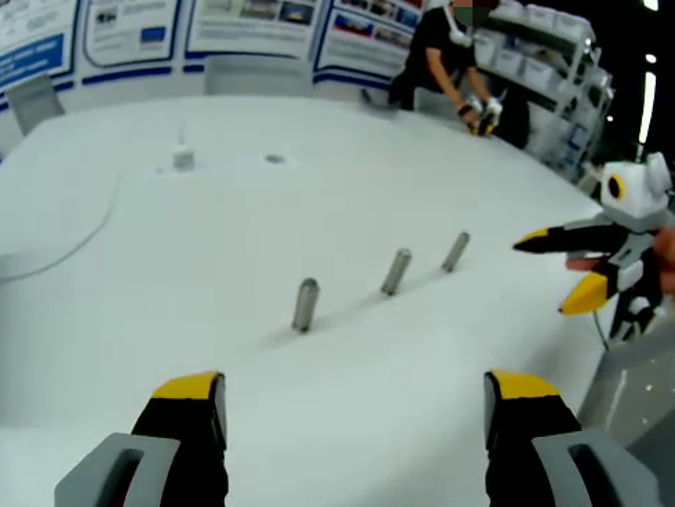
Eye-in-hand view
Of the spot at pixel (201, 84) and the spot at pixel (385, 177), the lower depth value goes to the spot at pixel (385, 177).
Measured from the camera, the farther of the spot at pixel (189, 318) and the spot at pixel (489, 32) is the spot at pixel (489, 32).
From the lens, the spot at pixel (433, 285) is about 0.337 metres away.
